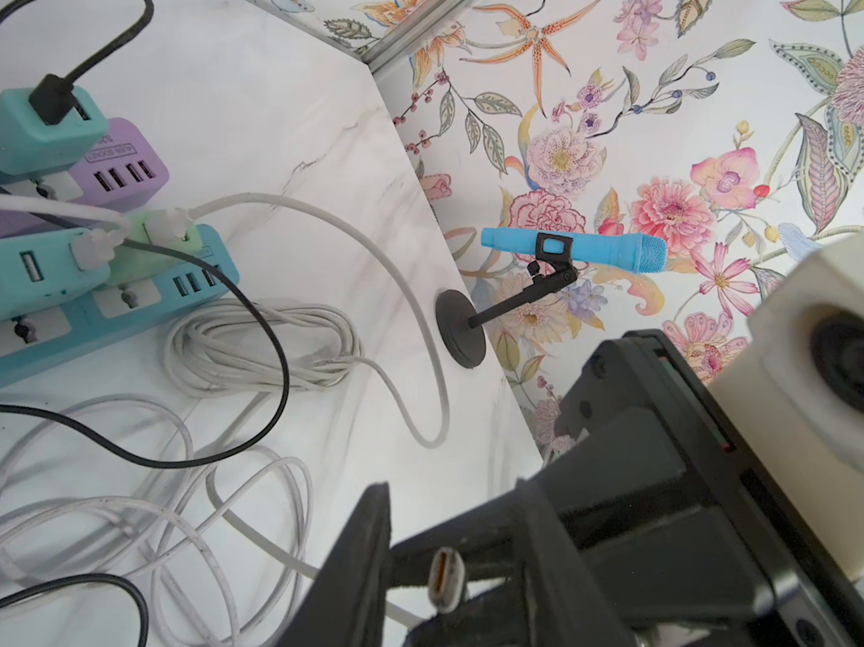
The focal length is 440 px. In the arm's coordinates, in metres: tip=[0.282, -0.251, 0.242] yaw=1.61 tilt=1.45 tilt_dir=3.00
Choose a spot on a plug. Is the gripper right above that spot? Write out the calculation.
Plug: at (448, 579)
Going straight down, the gripper lands at: (454, 508)
Offset right in the picture ≈ 0.008 m
Offset up in the picture ≈ -0.009 m
Picture right, in the arm's axes = (cos(yaw), sin(yaw)) = (cos(1.61), sin(1.61)) = (-0.039, 0.999)
Picture up, in the arm's axes = (-sin(yaw), cos(yaw)) = (-0.999, -0.039)
Move = offset right × picture right + offset up × picture up = 0.008 × (-0.039, 0.999) + (-0.009) × (-0.999, -0.039) = (0.009, 0.008) m
Goal = tip + move = (0.282, -0.251) + (0.009, 0.008) = (0.291, -0.243) m
Length of the move = √(0.009² + 0.008²) = 0.012 m
Lined up (within 0.02 m)? 0.012 < 0.02, so yes
